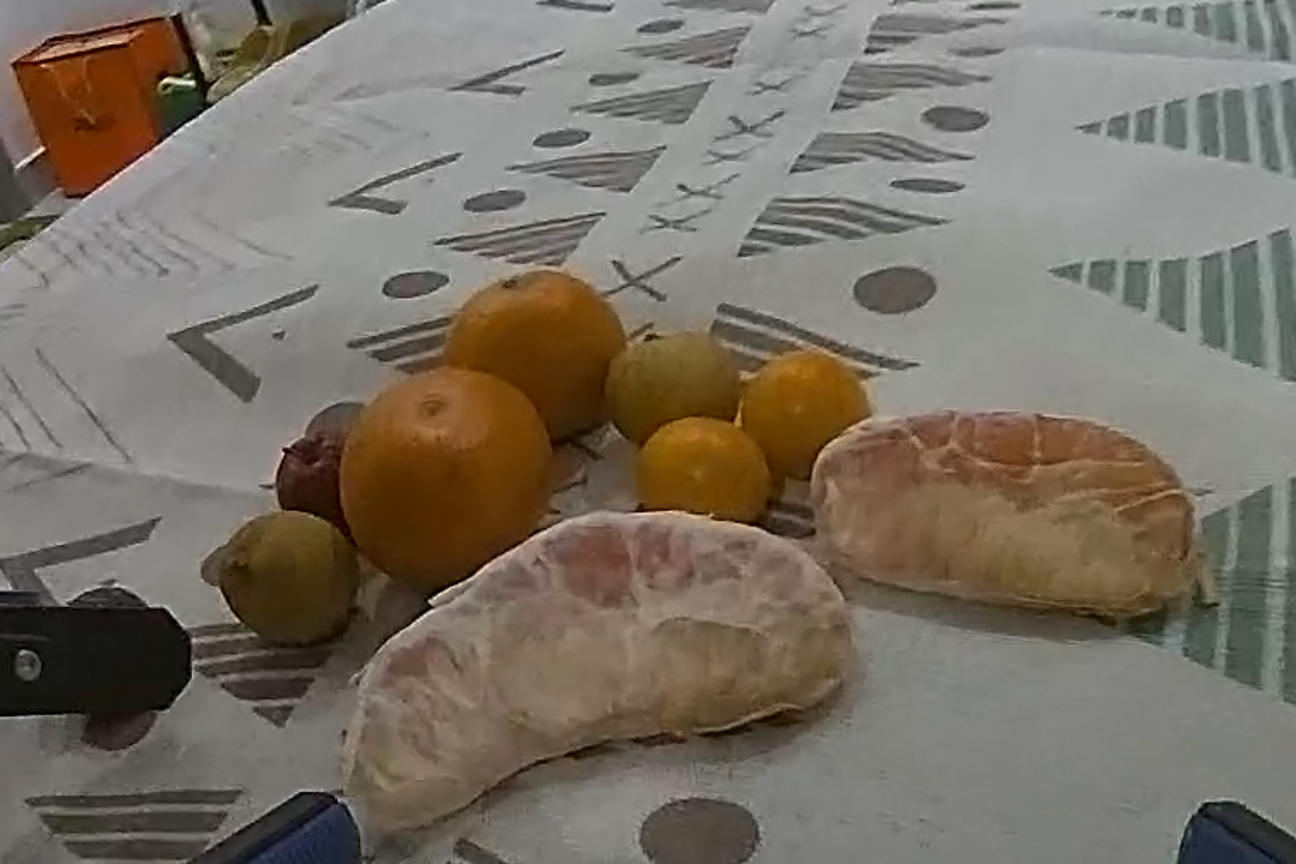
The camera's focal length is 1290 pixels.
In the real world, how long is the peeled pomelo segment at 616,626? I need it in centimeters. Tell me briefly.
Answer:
A ruler laid along the peeled pomelo segment at 616,626 would read about 9 cm.
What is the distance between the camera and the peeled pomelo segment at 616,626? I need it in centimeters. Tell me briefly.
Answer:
In this image, the depth of the peeled pomelo segment at 616,626 is roughly 22 cm.
